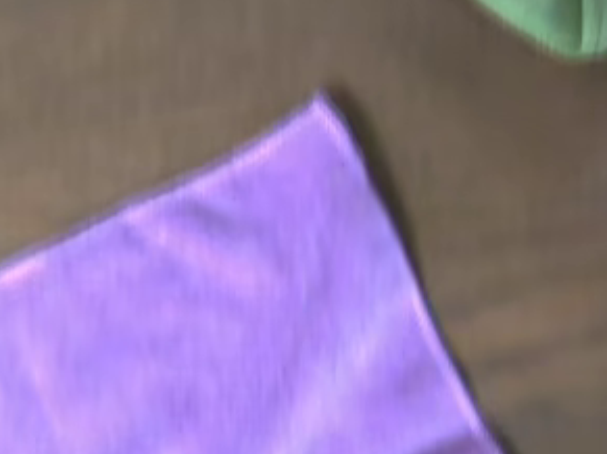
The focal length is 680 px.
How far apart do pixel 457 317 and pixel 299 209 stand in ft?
0.246

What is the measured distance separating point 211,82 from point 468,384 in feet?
0.532

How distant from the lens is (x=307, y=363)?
28.0 cm

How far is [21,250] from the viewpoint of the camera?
294 mm

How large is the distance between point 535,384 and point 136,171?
0.181 meters

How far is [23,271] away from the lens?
11.50 inches

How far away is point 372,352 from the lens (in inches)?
10.97

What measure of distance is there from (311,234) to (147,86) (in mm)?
99

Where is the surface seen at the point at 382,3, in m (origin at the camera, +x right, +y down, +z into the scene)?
(0.030, -0.091, 0.295)

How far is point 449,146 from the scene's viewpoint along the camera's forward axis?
0.286 metres

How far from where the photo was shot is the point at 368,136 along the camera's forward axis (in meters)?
0.289

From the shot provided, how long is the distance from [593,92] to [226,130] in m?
0.140

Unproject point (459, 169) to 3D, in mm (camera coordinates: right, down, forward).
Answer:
(59, -22, 285)

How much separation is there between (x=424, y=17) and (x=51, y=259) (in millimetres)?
188

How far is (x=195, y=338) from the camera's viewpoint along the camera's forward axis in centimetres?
28.4

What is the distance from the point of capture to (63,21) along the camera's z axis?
0.305 metres

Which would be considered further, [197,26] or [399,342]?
[197,26]

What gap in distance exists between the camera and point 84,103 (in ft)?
0.983

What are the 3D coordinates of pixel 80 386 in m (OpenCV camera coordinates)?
(-0.098, 0.071, 0.285)
